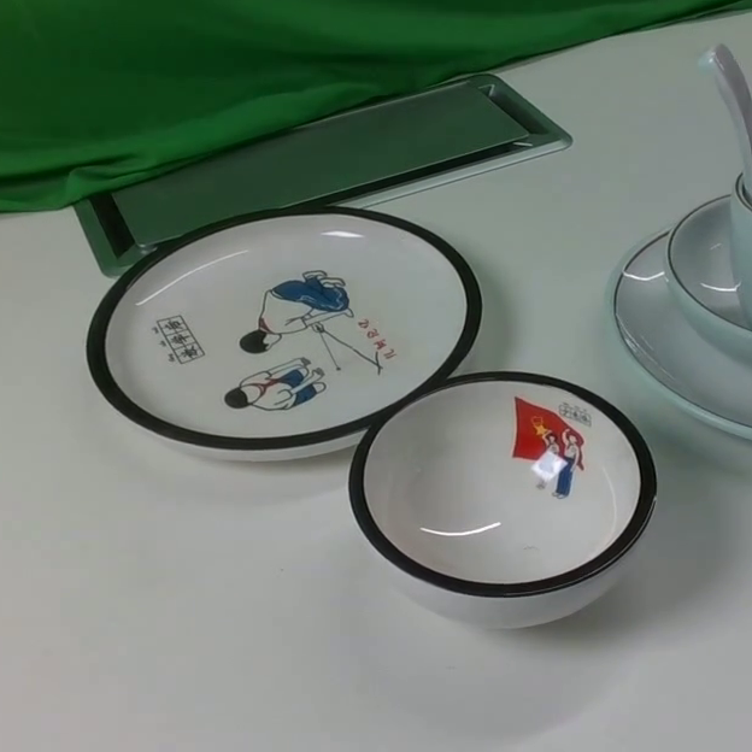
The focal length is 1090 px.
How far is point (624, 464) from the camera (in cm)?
42.0
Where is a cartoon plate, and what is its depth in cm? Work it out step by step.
Position in the image: (297, 316)
Edges: (86, 345), (479, 325)
Apparent size = sqrt((479 - 86)^2 + (345 - 325)^2) = 394 px
True size ≈ 19.0 cm
Depth = focal length * true size / apparent size = 1090 * 19.0 / 394 = 52.6 cm
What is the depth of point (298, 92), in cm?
72.3
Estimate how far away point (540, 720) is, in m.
0.39
